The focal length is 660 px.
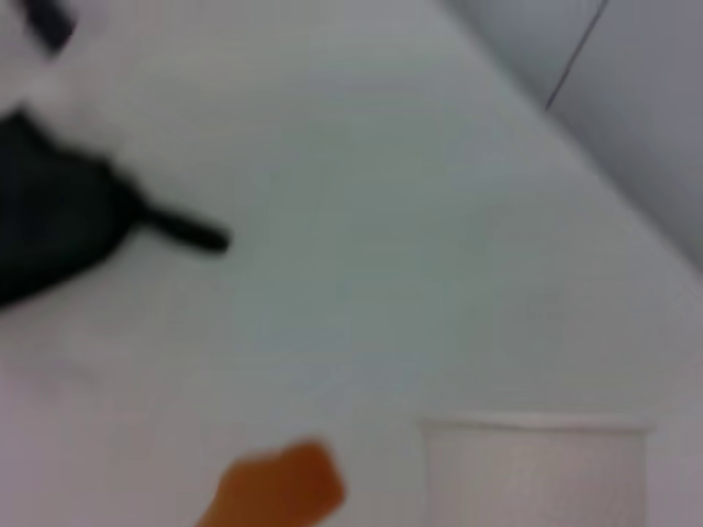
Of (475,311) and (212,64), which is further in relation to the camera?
(212,64)

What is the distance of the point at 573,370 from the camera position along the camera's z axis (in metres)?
0.343

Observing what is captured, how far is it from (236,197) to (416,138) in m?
0.130

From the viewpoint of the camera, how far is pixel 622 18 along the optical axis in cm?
46.7

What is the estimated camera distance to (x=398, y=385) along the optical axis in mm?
311

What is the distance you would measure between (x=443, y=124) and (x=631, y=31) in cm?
15.1

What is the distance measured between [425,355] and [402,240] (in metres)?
0.072

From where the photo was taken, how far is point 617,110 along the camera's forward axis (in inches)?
19.17

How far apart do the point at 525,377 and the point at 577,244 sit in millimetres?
108

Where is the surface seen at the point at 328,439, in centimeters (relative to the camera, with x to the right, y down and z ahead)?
(-1.3, 7.5, 28.6)

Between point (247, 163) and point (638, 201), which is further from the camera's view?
point (638, 201)

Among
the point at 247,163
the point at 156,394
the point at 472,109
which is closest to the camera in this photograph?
the point at 156,394

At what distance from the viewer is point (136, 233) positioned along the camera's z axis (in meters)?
0.327

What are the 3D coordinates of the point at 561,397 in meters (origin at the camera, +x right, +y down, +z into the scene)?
(0.100, 0.065, 0.330)

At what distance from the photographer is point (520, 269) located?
37.7 cm

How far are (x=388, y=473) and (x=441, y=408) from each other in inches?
1.66

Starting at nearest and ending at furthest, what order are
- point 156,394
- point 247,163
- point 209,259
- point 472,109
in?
point 156,394 < point 209,259 < point 247,163 < point 472,109

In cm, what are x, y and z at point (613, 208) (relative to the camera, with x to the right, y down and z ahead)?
(16.4, -3.7, 43.2)

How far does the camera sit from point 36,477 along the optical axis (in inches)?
9.82

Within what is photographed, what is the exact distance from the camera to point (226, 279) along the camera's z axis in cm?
32.4

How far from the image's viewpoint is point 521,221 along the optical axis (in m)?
0.402

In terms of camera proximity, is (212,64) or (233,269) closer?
(233,269)

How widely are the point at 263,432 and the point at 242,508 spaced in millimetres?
33
